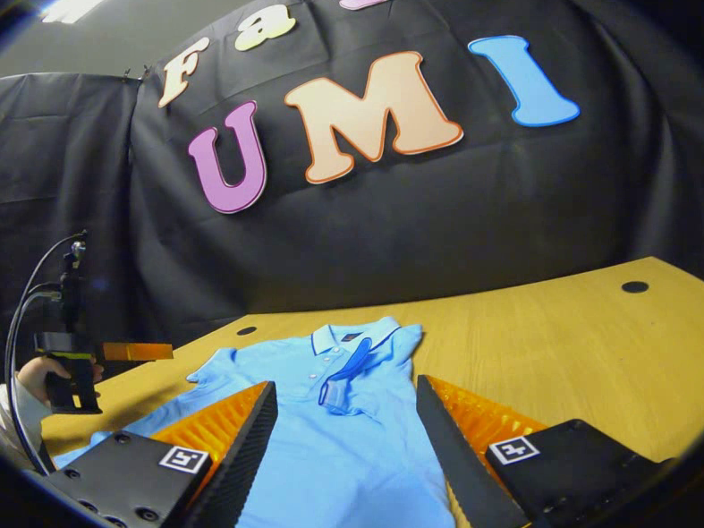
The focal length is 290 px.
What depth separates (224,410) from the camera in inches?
4.05

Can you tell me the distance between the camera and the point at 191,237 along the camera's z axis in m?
0.79

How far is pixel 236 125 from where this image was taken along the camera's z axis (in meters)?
0.65

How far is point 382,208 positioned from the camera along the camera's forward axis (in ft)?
1.97

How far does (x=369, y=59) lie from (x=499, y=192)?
0.48m

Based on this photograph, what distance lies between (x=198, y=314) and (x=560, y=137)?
1143mm

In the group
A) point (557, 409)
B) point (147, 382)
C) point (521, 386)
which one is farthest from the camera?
point (147, 382)

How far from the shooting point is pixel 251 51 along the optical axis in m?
0.59

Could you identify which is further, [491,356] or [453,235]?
[453,235]

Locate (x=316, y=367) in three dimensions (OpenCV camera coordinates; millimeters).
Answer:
(-53, 177, 402)

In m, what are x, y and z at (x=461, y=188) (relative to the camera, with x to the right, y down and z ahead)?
(0.224, -0.174, 0.535)

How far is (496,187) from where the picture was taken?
508 mm

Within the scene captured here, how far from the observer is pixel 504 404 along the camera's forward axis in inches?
8.75

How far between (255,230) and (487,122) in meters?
0.63

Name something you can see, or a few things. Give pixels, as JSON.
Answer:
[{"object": "white sleeve", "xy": [5, 418]}]

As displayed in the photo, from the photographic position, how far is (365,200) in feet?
1.99

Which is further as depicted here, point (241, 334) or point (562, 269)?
point (241, 334)

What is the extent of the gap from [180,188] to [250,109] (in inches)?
14.53
